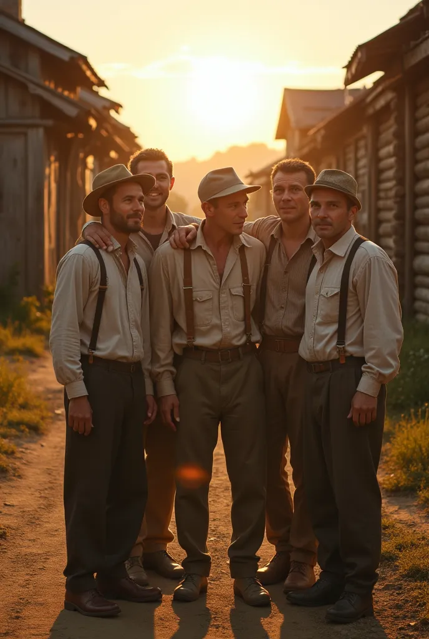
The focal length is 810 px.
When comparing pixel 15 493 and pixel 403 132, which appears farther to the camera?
pixel 403 132

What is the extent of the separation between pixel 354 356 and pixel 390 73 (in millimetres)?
7737

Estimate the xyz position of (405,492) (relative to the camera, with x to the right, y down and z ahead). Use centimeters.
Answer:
(151, 137, 643)

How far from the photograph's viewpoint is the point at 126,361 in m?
4.52

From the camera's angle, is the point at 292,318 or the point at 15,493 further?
the point at 15,493

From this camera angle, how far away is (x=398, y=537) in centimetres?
538

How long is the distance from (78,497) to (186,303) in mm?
1256

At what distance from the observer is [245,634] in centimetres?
416

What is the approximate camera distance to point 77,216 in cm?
1873

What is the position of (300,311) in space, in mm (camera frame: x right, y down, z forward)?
(514, -50, 4867)

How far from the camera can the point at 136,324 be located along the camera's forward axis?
460cm

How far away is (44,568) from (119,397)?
1.33 metres

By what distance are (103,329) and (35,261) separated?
1069 cm

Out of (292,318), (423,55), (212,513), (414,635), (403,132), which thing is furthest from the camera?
(403,132)

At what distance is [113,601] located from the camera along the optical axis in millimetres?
4621

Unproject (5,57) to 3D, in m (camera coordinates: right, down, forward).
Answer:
(-3.83, -4.80, 14.91)

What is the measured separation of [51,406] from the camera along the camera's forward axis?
9531mm

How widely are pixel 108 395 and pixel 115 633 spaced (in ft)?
3.99

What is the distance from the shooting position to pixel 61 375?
430cm

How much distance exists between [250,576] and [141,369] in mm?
1349

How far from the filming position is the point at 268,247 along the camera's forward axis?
511 cm

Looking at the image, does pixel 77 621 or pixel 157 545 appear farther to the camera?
pixel 157 545

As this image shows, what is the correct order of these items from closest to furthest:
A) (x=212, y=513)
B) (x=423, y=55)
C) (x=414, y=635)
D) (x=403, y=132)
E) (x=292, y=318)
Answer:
1. (x=414, y=635)
2. (x=292, y=318)
3. (x=212, y=513)
4. (x=423, y=55)
5. (x=403, y=132)
